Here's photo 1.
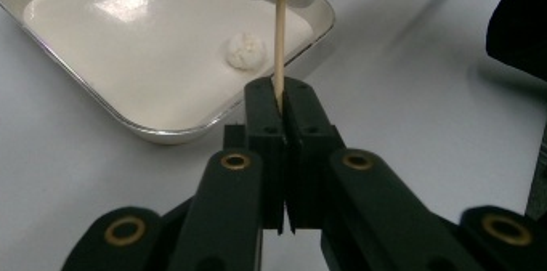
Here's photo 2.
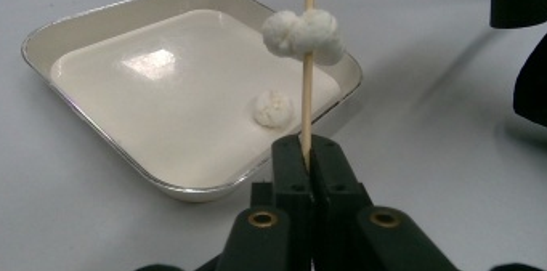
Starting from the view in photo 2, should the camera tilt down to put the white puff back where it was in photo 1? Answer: Yes.
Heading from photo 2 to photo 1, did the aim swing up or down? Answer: Down.
